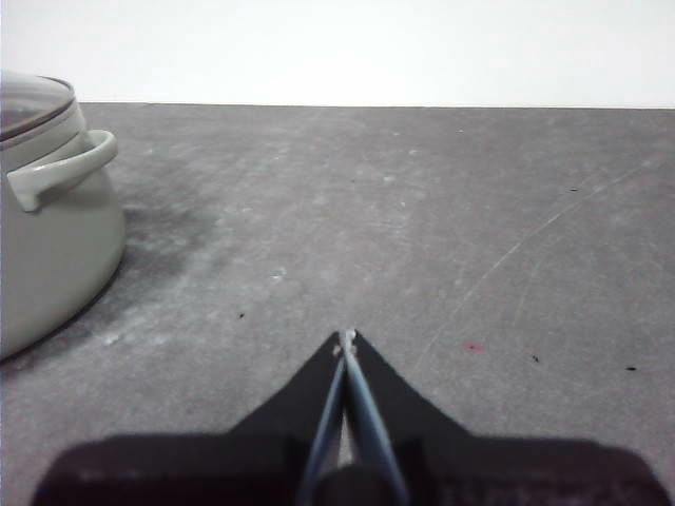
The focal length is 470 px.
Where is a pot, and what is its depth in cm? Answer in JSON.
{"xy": [61, 211], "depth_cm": 29.4}
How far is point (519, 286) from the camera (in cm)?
34.6
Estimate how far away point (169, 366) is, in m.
0.298
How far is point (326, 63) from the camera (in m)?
0.746
